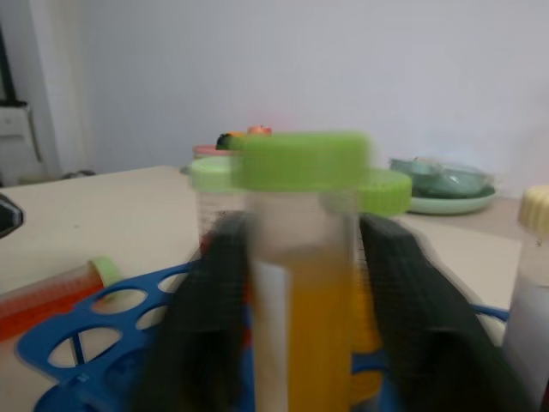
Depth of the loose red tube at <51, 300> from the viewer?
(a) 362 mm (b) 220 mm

b

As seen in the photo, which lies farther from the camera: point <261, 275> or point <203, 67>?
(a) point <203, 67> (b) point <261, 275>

a

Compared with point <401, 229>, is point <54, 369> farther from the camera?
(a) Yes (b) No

a

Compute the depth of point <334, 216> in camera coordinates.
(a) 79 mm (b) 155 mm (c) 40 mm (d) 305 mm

a

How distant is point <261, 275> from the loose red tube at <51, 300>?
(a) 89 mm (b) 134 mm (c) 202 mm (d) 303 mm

c

